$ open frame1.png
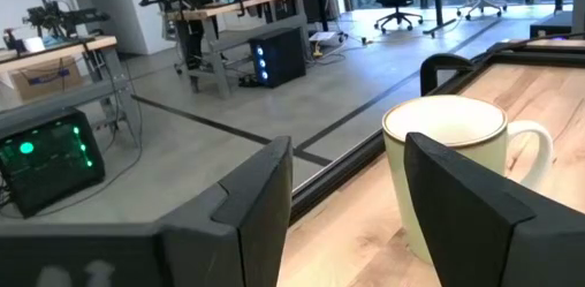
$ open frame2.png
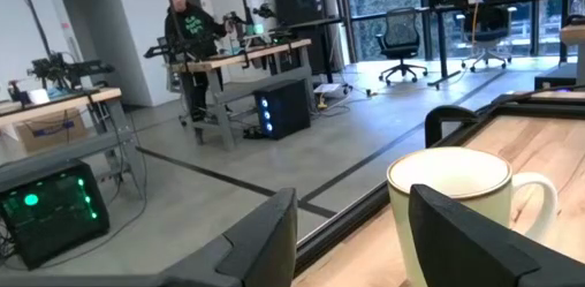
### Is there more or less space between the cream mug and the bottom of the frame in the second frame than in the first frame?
less

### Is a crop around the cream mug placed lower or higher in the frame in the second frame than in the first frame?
lower

